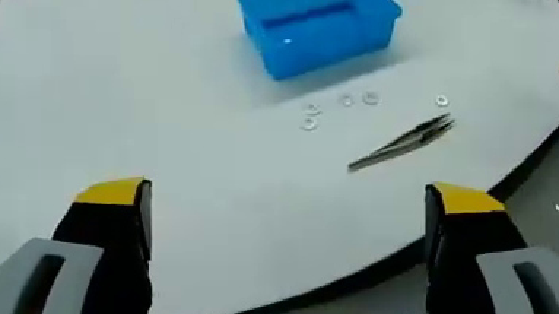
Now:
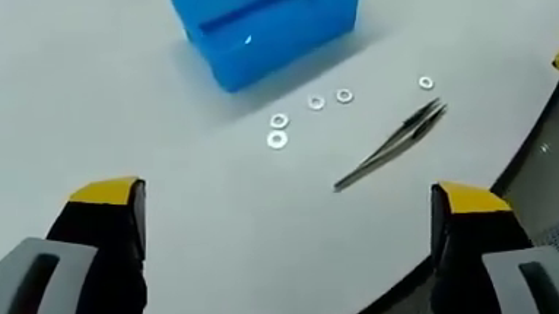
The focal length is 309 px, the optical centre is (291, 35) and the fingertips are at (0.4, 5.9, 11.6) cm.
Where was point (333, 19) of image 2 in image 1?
[371, 35]
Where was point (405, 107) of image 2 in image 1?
[419, 116]
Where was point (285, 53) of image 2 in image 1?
[326, 56]
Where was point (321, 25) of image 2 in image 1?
[361, 38]
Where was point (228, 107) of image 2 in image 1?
[271, 92]
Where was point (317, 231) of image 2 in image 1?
[328, 201]
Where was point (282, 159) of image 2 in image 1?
[310, 140]
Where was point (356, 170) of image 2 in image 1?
[369, 156]
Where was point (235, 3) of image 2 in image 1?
[291, 9]
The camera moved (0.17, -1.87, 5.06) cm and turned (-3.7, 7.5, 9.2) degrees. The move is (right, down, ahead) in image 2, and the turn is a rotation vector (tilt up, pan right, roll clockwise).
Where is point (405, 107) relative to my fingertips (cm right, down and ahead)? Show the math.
Same point in image 1: (419, 116)
Lens distortion: large, but it mostly cancels out here
Without the rotation = (419, 116) rotated by (3.7, -7.5, -9.2) degrees = (382, 75)
Disparity in y = 75 - 107 = -32 px
Pixels from centre = 75 - 35 = 40 px
Depth = (focal length * move down - pixels from centre * move ahead) / disparity = (309 * (-1.87) - 40 * 5.06) / (-32) = (-577.83 - 202.4) / (-32) = -780.23 / (-32) = 24.4 cm
Right of the camera: about 9.5 cm
Down from the camera: about 6.1 cm
From the fingertips = (right, down, depth) - fingertips = (9.5, 6.1, 24.4) - (0.4, 5.9, 11.6) = (9.1, 0.2, 12.8) cm
If I closed now, would that point be between the fingertips? no
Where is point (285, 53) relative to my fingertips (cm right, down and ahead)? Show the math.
Same point in image 1: (326, 56)
Lens distortion: small
Without the rotation = (326, 56) rotated by (3.7, -7.5, -9.2) degrees = (287, 33)
Disparity in y = 33 - 53 = -20 px
Pixels from centre = 33 - 35 = -2 px
Depth = (focal length * move down - pixels from centre * move ahead) / disparity = (309 * (-1.87) - (-2) * 5.06) / (-20) = (-577.83 - (-10.12)) / (-20) = -567.71 / (-20) = 28.4 cm
Right of the camera = (x - centre x) * depth / focal length = (285 - 291) * 28.4 / 309 = -0.6 cm
Down from the camera = (y - centre y) * depth / focal length = (53 - 35) * 28.4 / 309 = 1.7 cm
From the fingertips = (right, down, depth) - fingertips = (-0.6, 1.7, 28.4) - (0.4, 5.9, 11.6) = (-1.0, -4.2, 16.8) cm
If I closed now, would that point be between the fingertips? no
